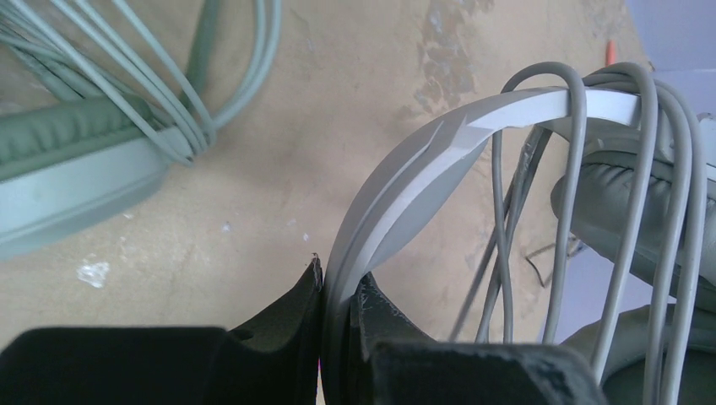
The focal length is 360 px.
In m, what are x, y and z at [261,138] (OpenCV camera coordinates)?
(-0.076, -0.050, 0.269)

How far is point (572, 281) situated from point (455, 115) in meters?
0.771

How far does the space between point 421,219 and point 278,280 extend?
22.8cm

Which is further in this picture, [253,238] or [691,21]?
[691,21]

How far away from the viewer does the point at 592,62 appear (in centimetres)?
55.2

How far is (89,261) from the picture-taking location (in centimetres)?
22.4

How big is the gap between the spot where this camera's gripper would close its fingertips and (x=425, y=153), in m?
0.064

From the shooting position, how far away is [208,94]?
9.39 inches

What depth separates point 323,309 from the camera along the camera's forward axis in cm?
10.9

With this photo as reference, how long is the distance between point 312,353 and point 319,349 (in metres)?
0.014

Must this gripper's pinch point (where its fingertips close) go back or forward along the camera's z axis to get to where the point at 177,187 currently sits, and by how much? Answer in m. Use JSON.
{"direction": "forward", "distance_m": 0.095}

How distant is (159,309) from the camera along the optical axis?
10.19 inches

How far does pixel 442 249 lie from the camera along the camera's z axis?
1.482ft

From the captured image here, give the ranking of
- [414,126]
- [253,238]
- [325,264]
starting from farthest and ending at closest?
[414,126]
[325,264]
[253,238]

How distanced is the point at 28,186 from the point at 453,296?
0.466 meters

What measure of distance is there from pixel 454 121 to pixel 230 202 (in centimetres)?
20.5

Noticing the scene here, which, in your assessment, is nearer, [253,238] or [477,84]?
[253,238]

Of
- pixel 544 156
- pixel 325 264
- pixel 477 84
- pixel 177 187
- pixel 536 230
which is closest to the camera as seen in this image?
pixel 177 187

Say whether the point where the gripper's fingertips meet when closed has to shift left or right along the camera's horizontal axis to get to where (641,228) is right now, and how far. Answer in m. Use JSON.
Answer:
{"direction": "right", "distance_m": 0.100}

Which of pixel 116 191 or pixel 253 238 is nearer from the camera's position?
pixel 116 191

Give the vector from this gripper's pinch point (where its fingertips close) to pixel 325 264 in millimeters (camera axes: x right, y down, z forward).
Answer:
(-28, 30, 192)

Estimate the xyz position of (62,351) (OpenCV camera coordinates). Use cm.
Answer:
(-2.8, 1.3, 3.3)

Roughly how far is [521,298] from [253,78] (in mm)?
583

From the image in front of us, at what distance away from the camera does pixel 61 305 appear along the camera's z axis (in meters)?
0.222

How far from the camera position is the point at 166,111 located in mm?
168

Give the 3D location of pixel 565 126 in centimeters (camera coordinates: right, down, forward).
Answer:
(6.9, -2.7, 12.2)

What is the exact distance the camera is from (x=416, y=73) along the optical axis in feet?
1.126
